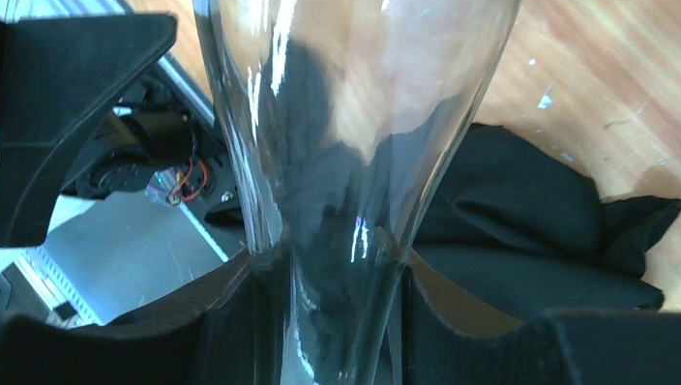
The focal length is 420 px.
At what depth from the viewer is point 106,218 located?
58.2 centimetres

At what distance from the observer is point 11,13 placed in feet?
1.765

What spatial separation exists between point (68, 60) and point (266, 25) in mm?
113

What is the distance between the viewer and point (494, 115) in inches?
11.84

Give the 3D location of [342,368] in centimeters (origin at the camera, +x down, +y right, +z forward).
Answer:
(4.5, 0.1, 10.7)

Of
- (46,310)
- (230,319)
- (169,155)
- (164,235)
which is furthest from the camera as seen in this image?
(46,310)

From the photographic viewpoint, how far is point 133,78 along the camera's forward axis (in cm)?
17.3

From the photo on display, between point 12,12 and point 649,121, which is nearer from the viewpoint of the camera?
point 649,121

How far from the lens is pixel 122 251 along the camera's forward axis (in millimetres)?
591

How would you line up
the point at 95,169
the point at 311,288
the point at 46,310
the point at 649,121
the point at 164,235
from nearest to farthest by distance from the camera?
the point at 311,288
the point at 649,121
the point at 95,169
the point at 164,235
the point at 46,310

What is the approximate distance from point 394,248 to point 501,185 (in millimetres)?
186

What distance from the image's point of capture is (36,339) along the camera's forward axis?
0.115 feet

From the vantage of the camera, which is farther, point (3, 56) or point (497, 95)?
point (497, 95)

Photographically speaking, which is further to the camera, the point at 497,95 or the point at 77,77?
the point at 497,95

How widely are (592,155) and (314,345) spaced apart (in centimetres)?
25.7

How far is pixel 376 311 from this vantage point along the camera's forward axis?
10.6 cm

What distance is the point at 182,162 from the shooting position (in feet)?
1.423

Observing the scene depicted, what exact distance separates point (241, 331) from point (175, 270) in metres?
0.503

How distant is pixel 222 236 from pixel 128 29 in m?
0.330

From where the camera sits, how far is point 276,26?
11.4cm

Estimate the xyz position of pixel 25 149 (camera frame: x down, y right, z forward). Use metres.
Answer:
(-0.018, -0.132, 0.175)

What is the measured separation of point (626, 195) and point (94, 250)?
666 millimetres

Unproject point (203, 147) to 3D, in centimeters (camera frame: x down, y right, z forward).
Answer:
(-4.8, -14.5, 44.3)
